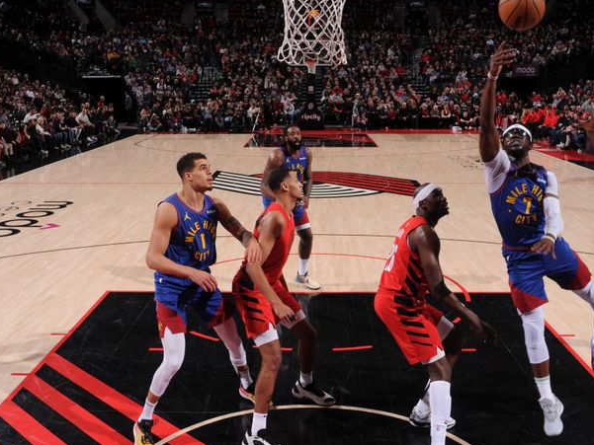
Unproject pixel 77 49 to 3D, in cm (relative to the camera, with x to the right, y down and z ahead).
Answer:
(-944, -744, 2883)

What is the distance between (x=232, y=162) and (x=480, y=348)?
11.5m

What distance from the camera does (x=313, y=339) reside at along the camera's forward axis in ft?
14.6

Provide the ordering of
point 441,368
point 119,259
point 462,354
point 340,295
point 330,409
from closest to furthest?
point 441,368 < point 330,409 < point 462,354 < point 340,295 < point 119,259

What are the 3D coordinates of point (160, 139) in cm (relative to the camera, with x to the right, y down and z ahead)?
(-449, -273, 2207)

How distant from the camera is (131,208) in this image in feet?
36.1

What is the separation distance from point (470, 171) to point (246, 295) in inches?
463

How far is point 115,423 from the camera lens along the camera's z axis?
4.29 m

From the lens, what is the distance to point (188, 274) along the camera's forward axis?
12.7 ft

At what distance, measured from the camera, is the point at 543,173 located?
4.24 meters

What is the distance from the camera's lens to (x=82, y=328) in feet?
19.2

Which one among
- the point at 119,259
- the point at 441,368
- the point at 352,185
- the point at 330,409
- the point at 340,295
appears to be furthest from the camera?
the point at 352,185

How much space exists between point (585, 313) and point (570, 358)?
117 cm

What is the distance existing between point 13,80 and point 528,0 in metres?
22.1

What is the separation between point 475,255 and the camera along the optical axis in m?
8.22

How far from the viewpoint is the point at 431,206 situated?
379 centimetres

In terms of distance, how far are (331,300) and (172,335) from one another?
2866mm

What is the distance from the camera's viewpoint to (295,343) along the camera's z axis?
5.50 m

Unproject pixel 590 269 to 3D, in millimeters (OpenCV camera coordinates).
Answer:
(3331, 538, 7616)

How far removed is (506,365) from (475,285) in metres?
1.99

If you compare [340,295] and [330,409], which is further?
[340,295]

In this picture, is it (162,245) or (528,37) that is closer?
(162,245)

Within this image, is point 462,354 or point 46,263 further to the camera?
point 46,263
